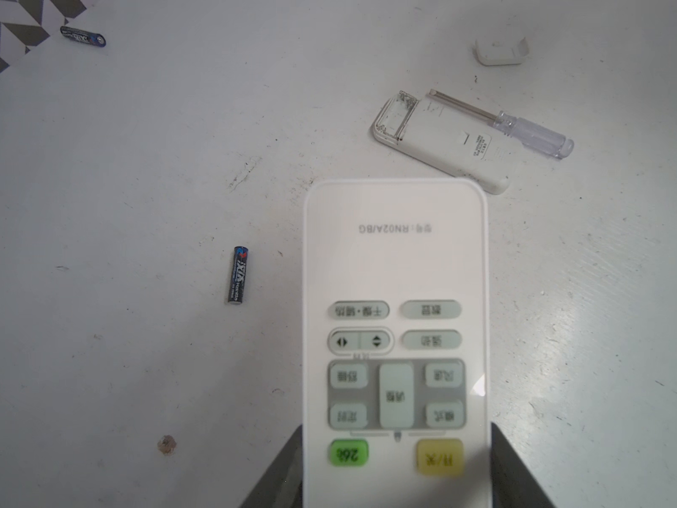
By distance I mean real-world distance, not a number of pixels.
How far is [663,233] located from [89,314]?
472 millimetres

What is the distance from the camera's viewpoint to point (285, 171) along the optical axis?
0.919ft

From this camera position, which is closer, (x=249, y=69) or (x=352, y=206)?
(x=352, y=206)

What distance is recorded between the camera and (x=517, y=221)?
0.226 m

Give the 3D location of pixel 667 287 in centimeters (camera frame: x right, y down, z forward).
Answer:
(26.3, 2.2, 18.4)

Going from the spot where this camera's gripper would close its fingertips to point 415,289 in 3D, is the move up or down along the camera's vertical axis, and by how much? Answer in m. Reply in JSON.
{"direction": "up", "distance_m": 0.049}

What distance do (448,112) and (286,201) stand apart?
0.168 metres

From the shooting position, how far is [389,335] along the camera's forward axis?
0.075 m

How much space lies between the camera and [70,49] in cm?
38.2

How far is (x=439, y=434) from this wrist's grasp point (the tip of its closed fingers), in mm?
26

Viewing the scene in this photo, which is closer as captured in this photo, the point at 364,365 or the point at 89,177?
the point at 364,365

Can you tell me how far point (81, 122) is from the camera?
338mm

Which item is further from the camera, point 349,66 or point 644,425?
point 349,66

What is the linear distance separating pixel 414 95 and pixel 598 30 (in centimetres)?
22.9

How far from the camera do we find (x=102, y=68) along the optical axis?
1.198 ft

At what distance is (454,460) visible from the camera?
67 mm

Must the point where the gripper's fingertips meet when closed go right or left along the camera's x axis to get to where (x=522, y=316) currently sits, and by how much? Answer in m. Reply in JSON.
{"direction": "right", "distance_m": 0.125}

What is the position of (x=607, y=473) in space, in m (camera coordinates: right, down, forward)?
(0.176, 0.135, 0.149)

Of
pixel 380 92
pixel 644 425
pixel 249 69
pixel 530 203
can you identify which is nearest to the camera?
pixel 644 425

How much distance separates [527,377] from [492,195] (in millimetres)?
145

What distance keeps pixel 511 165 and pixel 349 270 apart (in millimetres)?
227

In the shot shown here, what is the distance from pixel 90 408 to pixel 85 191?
0.177 metres

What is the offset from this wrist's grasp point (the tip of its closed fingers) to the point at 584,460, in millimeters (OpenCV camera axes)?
(147, 70, 67)

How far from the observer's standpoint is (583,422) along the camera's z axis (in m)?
0.163

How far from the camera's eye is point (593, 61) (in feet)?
0.919

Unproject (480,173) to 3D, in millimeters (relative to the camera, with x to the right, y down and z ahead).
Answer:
(125, -66, 237)

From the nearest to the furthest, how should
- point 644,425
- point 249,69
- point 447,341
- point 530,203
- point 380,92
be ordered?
point 447,341 < point 644,425 < point 530,203 < point 380,92 < point 249,69
